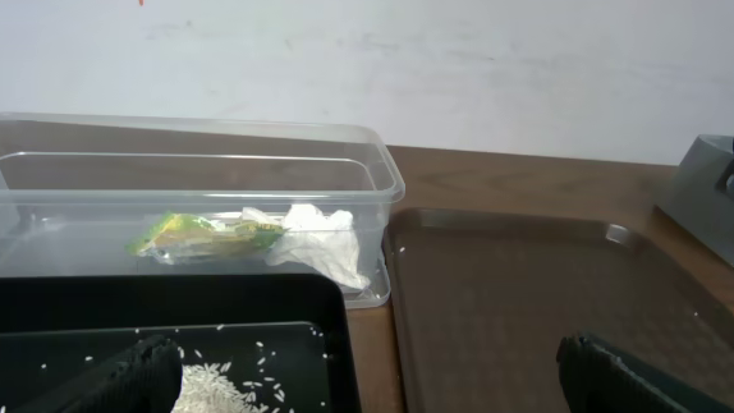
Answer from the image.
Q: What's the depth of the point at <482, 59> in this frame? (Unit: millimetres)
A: Approx. 567 mm.
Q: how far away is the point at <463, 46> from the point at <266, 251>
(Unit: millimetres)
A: Approx. 404 mm.
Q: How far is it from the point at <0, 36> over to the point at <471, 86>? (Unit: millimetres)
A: Approx. 596 mm.
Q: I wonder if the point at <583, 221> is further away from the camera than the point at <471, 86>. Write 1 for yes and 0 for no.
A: 0
